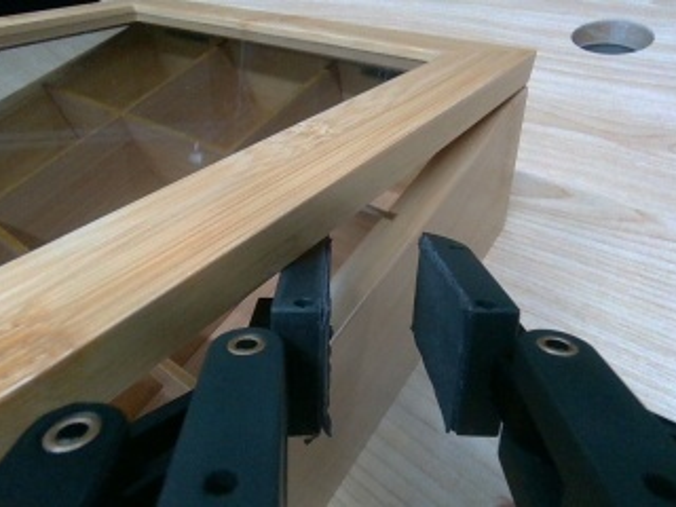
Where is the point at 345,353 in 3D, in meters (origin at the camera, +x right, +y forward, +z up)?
(0.002, 0.103, -0.023)

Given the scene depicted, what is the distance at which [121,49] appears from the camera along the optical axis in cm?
25.9

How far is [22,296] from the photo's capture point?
0.067m

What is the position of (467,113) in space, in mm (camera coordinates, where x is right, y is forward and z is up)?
(40, 141, 43)

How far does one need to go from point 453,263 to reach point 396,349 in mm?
68

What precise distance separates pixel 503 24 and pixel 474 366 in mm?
354

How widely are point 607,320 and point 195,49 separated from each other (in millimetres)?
243

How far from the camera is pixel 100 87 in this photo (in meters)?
0.246

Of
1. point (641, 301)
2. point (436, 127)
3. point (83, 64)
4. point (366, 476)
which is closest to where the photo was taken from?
point (436, 127)

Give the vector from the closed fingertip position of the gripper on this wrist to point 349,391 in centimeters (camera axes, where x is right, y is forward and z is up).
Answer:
(-0.4, 0.7, -2.9)

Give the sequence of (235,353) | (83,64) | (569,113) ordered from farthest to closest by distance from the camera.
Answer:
(569,113) > (83,64) > (235,353)

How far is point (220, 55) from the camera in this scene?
239 millimetres

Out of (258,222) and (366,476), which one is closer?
(258,222)

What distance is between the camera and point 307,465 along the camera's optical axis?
4.42 inches

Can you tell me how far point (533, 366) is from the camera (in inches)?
2.56

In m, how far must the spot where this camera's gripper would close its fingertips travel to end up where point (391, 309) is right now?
0.017

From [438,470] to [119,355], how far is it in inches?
4.92

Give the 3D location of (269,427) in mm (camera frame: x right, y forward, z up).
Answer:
(-8, 53, -20)

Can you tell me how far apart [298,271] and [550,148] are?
0.709 feet

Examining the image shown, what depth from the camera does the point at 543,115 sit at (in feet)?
0.893

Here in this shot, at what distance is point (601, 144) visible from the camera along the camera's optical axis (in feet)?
0.811

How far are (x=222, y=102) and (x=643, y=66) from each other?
259 millimetres

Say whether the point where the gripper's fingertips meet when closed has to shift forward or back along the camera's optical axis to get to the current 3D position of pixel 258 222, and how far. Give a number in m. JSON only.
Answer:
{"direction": "back", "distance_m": 0.032}

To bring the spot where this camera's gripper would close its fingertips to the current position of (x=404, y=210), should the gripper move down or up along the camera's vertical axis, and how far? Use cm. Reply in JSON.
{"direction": "up", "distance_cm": 1.8}

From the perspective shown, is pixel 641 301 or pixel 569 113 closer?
pixel 641 301

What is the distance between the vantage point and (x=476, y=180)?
0.535 ft

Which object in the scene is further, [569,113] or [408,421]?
[569,113]
